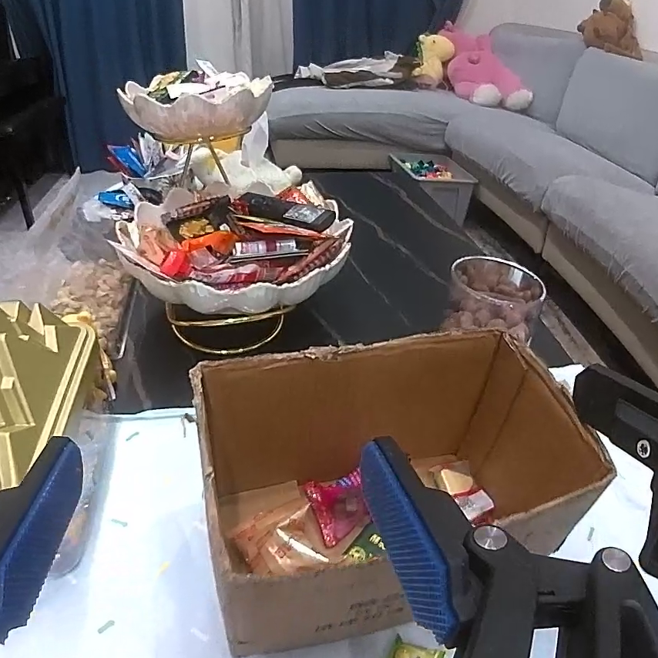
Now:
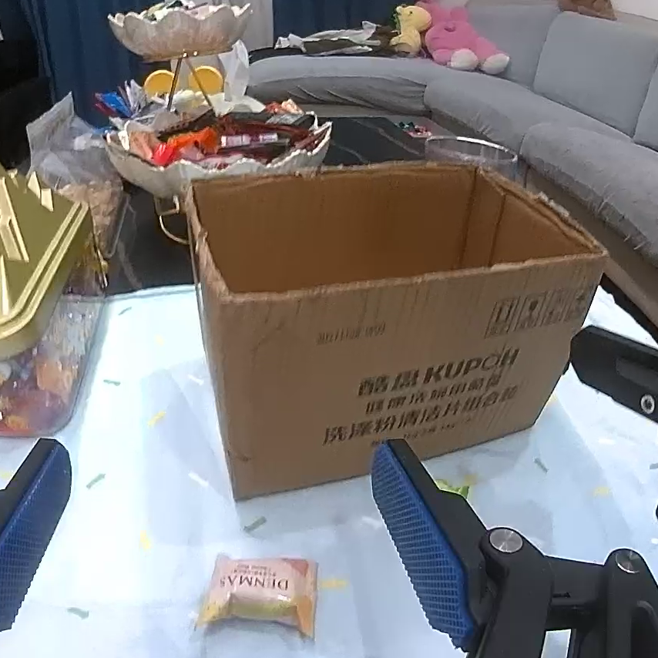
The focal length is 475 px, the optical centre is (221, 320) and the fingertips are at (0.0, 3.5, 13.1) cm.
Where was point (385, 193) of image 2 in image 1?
[404, 369]
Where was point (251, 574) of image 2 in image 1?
out of view
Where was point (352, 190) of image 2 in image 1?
[368, 369]
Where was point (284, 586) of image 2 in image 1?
out of view
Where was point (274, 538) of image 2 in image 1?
out of view
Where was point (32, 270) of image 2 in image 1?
[39, 433]
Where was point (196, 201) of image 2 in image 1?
[205, 382]
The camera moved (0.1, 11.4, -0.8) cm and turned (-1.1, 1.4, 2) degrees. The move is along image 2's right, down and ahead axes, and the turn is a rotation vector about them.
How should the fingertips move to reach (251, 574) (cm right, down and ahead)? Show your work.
In image 1: out of view, so can't triangulate
Depth ≈ 21.5 cm
Right of the camera ≈ 1.5 cm
Down from the camera ≈ 12.8 cm
Offset = (right, down, depth) - fingertips = (1.5, 12.8, 21.5) - (0.0, 3.5, 13.1) = (1.5, 9.3, 8.4) cm
Between the fingers? no
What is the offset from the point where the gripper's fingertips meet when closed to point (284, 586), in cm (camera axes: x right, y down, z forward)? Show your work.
In image 1: out of view, so can't triangulate
Depth ≈ 20.8 cm
Right of the camera ≈ 3.2 cm
Down from the camera ≈ 13.2 cm
Offset = (right, down, depth) - fingertips = (3.2, 13.2, 20.8) - (0.0, 3.5, 13.1) = (3.2, 9.7, 7.7) cm
Between the fingers? no
